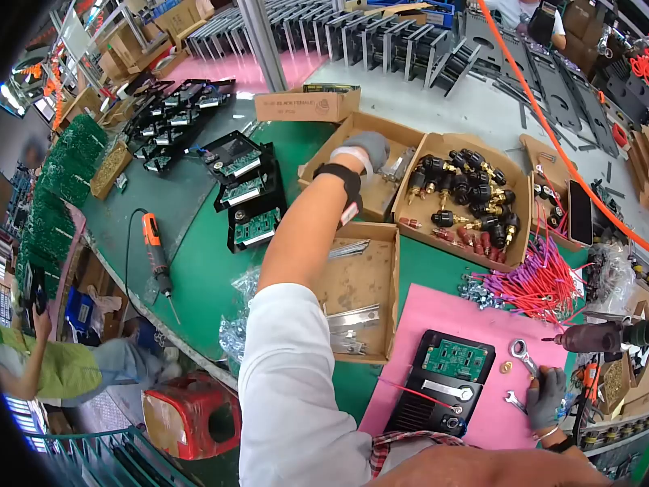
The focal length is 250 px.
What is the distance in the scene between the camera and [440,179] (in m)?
0.436

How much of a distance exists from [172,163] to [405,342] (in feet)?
2.454

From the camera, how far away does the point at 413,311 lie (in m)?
0.386

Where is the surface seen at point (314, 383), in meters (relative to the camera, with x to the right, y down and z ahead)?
(-0.011, 0.116, 0.185)

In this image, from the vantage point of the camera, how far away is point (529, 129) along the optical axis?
484 millimetres

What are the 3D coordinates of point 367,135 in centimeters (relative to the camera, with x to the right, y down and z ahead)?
(6.4, -16.8, 35.8)

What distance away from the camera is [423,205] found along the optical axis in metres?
0.446

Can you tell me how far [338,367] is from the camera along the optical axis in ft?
1.298

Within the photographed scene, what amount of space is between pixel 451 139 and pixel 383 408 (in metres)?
0.544

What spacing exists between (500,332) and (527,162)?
429 mm

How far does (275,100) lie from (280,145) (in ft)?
0.497

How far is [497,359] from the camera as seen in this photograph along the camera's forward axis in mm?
327

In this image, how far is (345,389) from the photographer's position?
1.224ft

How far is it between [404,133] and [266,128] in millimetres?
355

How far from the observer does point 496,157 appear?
426 mm

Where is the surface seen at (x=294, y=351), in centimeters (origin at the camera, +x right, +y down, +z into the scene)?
(-2.7, 9.2, 19.8)

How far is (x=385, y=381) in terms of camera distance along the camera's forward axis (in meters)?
0.346

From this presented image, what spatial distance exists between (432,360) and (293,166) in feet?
1.542
